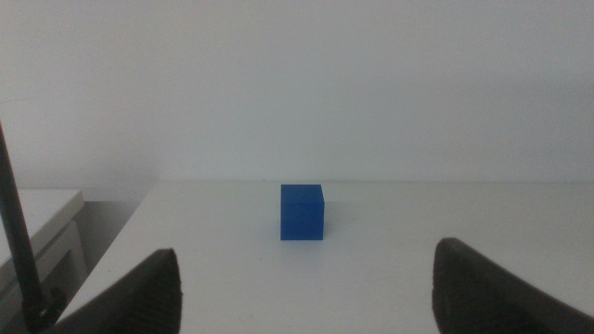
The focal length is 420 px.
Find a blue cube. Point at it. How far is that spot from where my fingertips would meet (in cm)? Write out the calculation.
Where the fingertips would meet: at (314, 270), depth ≈ 11.9 cm
Blue cube: at (302, 196), depth ≈ 49.1 cm
Ahead = object depth − fingertip depth = 49.1 − 11.9 = 37.2 cm
Right of the fingertips ≈ -0.3 cm
Down from the fingertips ≈ 0.3 cm
Total distance = √(ahead² + right² + down²) = √(37.2² + (-0.3)² + 0.3²) = 37.2 cm
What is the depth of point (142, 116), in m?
0.615
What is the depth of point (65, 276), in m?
0.603
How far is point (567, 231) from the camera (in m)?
0.515
